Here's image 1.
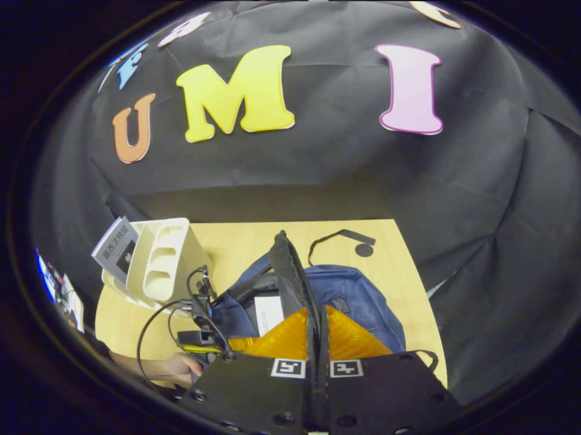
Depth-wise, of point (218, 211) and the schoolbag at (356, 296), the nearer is the schoolbag at (356, 296).
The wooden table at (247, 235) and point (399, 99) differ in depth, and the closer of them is point (399, 99).
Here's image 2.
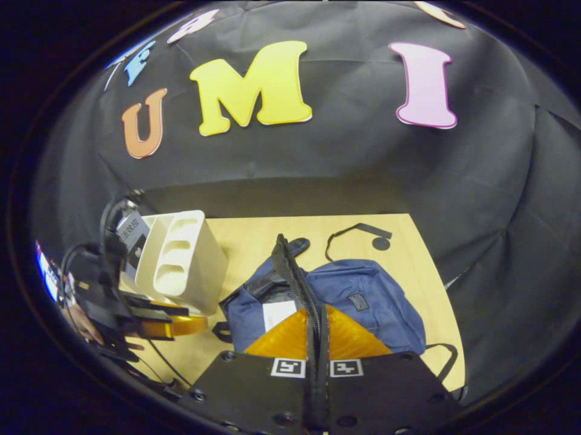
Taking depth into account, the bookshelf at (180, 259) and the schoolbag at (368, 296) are 42.8 centimeters apart.
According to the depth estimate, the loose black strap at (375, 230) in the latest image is 61.8 centimeters from the camera.
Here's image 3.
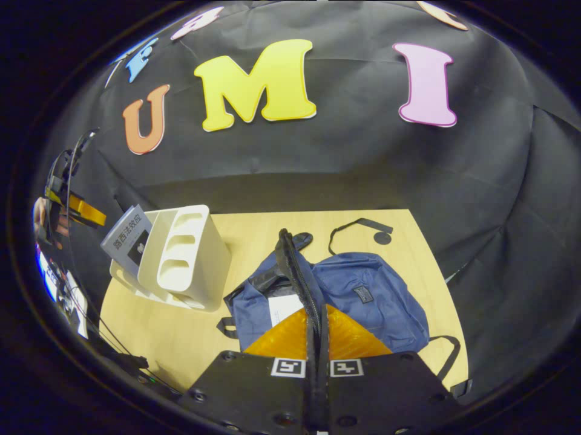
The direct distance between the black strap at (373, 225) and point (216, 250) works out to 49.8 centimeters.
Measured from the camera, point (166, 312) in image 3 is 44.4 centimeters away.
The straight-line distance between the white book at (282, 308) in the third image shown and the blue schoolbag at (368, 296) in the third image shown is 18.9 centimeters.
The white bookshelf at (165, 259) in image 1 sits 40.7 centimeters from the camera.
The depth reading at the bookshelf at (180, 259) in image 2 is 39.7 centimeters.
